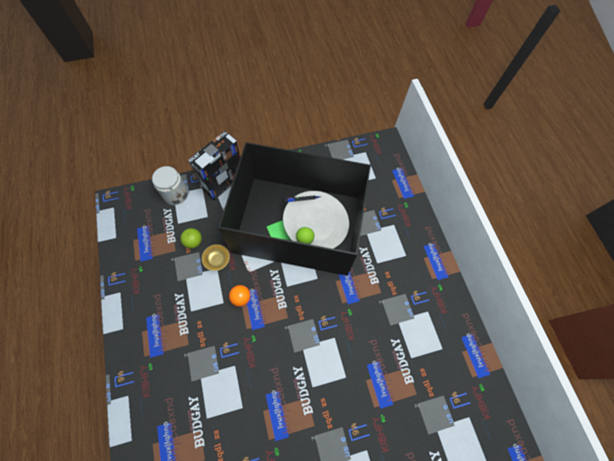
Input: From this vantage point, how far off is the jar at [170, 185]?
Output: about 1.19 meters
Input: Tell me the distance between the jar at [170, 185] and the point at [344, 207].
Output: about 0.60 meters
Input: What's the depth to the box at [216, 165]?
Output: about 1.17 meters
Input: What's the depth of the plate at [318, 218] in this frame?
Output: about 1.25 meters
